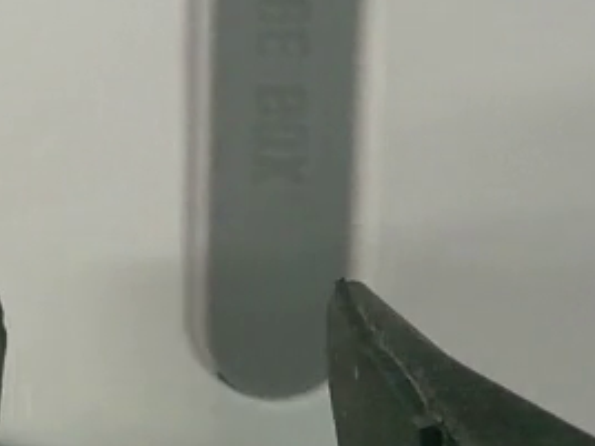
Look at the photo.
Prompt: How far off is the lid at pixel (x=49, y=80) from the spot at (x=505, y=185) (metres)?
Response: 0.093

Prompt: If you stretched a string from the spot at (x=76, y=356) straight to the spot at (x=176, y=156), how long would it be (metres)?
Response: 0.049

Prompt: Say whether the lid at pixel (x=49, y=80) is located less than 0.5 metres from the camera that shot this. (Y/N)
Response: Y

